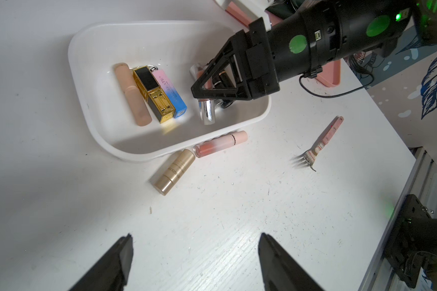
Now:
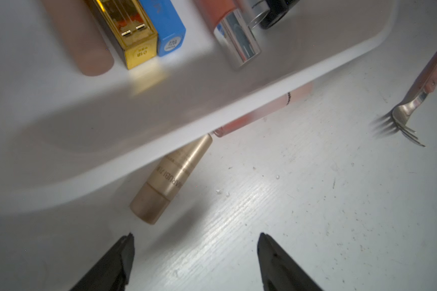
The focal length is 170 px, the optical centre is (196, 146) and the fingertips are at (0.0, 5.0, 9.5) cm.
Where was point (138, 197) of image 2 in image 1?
[159, 181]
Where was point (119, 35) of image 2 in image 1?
[160, 110]
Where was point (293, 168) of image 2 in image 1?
[242, 180]
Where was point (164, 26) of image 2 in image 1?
[178, 106]
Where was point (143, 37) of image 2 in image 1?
[169, 110]
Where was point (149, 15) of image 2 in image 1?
[171, 102]
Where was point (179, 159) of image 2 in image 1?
[179, 164]
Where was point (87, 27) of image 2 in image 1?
[145, 106]
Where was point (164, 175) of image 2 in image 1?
[172, 170]
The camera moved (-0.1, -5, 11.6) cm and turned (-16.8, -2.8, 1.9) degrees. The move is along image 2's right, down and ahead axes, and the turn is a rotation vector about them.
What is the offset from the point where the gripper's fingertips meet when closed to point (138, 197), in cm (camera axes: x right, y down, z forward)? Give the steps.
In image 1: (159, 181)
Lens distortion: small
Without the rotation = (159, 181) rotated by (16.8, 2.8, -1.9) degrees = (169, 132)
Disparity in y = 132 - 197 = -65 px
Pixels from centre = 132 - 146 = -14 px
Depth = (focal length × move down - pixels from centre × move ahead) / disparity = (170 × (-5) - (-14) × 11.6) / (-65) = (-850 - (-162.4)) / (-65) = -687.6 / (-65) = 10.6 cm
Right of the camera ≈ -3.6 cm
Down from the camera ≈ 3.0 cm
From the fingertips = (right, down, depth) - fingertips = (-3.6, 3.0, 10.6) - (0.0, 5.0, 9.5) = (-3.6, -2.0, 1.1) cm
If I closed now, would that point be between the fingertips? no
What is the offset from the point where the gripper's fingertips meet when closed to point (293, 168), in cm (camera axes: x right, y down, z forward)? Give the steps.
In image 1: (242, 180)
Lens distortion: small
Without the rotation = (242, 180) rotated by (16.8, 2.8, -1.9) degrees = (251, 128)
Disparity in x = 251 - 293 = -42 px
Pixels from centre = 251 - 196 = 55 px
Depth = (focal length × move right - pixels from centre × move ahead) / disparity = (170 × (-0.1) - 55 × 11.6) / (-42) = (-17 - 638) / (-42) = -655 / (-42) = 15.6 cm
Right of the camera ≈ 9.0 cm
Down from the camera ≈ 1.9 cm
From the fingertips = (right, down, depth) - fingertips = (9.0, 1.9, 15.6) - (0.0, 5.0, 9.5) = (9.0, -3.1, 6.1) cm
If I closed now, would that point be between the fingertips? no
